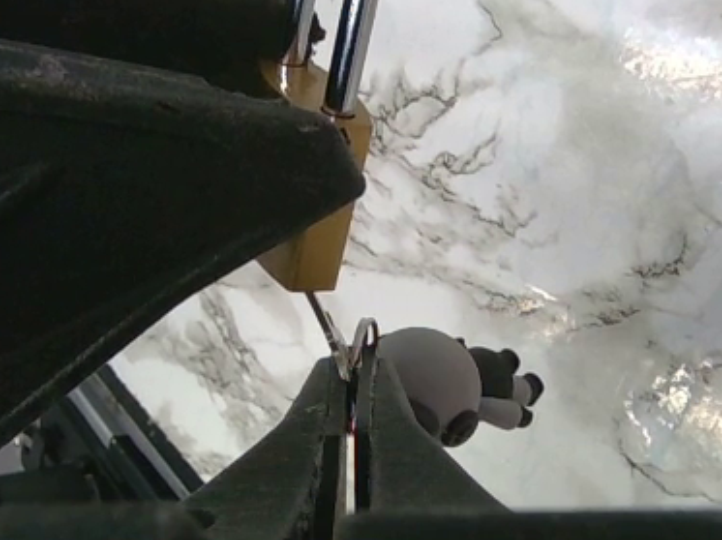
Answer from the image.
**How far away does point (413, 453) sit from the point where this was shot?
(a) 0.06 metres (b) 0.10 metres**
b

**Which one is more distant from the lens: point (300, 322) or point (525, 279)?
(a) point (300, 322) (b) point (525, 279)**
a

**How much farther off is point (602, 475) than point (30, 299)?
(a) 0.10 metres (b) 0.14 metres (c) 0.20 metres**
b

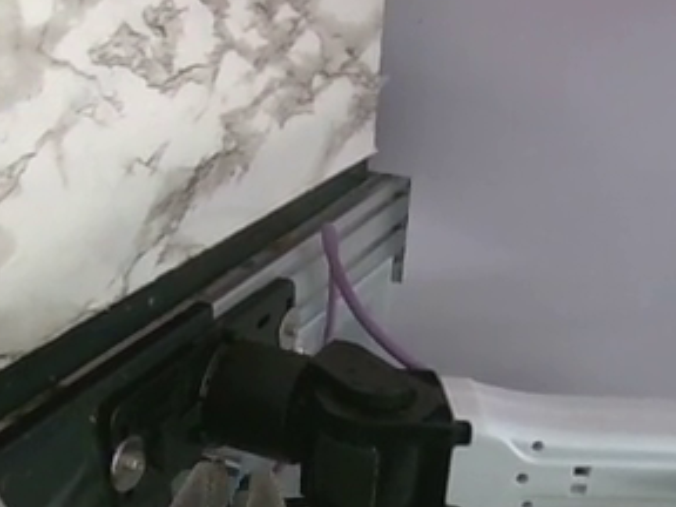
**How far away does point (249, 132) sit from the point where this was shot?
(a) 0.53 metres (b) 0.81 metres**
a

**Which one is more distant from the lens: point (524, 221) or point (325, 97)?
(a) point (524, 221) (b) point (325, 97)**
a

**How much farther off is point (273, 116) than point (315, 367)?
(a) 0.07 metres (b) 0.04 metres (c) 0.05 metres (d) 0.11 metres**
a

